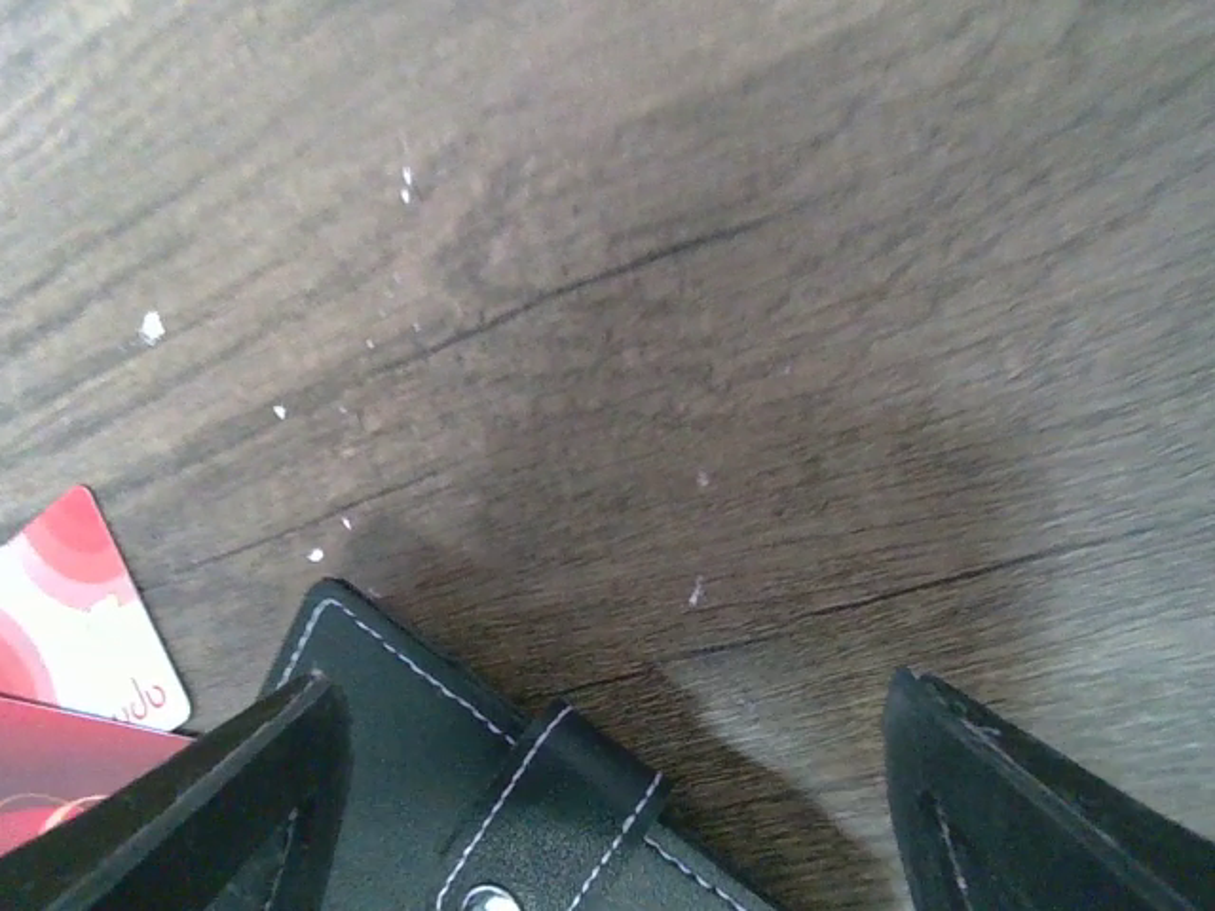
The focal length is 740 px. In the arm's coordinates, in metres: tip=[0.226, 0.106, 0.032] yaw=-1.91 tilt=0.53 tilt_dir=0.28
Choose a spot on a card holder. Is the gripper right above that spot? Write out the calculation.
Card holder: pixel (469, 798)
Spot straight below the gripper: (661, 672)
Gap right in the picture: about -0.025 m
Gap up in the picture: about -0.017 m
Picture right, in the arm's axes = (cos(yaw), sin(yaw)) = (cos(-1.91), sin(-1.91)) = (-0.333, -0.943)
Picture up, in the arm's axes = (-sin(yaw), cos(yaw)) = (0.943, -0.333)
Move = gap right * picture right + gap up * picture up = -0.025 * (-0.333, -0.943) + (-0.017) * (0.943, -0.333) = (-0.008, 0.029) m
Target = tip + move = (0.226, 0.106) + (-0.008, 0.029) = (0.218, 0.135) m
Length of the move = sqrt((-0.008)^2 + 0.029^2) = 0.030 m
Lined up (within 0.02 m)? 0.030 >= 0.02, so no
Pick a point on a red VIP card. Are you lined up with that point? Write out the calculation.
Red VIP card: pixel (82, 650)
Spot straight below the gripper: (661, 672)
Gap right in the picture: about -0.124 m
Gap up in the picture: about -0.008 m (measured in the arm's xy plane; from this camera angle, the point appears above the landing spot)
Picture right, in the arm's axes = (cos(yaw), sin(yaw)) = (cos(-1.91), sin(-1.91)) = (-0.333, -0.943)
Picture up, in the arm's axes = (-sin(yaw), cos(yaw)) = (0.943, -0.333)
Move = gap right * picture right + gap up * picture up = -0.124 * (-0.333, -0.943) + (-0.008) * (0.943, -0.333) = (0.034, 0.120) m
Target = tip + move = (0.226, 0.106) + (0.034, 0.120) = (0.260, 0.226) m
Length of the move = sqrt(0.034^2 + 0.120^2) = 0.125 m
Lined up (within 0.02 m)? 0.125 >= 0.02, so no
